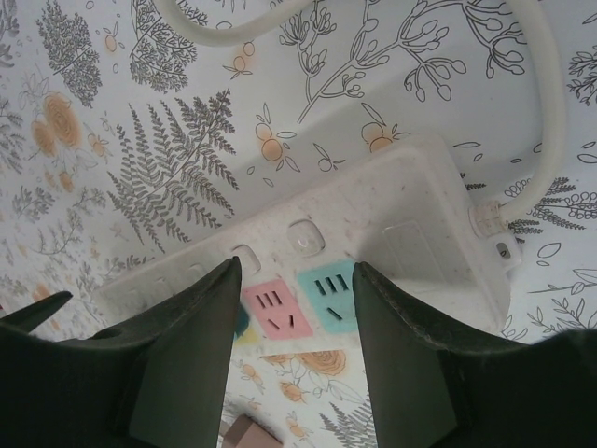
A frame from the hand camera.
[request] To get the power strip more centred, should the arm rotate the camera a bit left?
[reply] No
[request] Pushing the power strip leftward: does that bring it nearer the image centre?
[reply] Yes
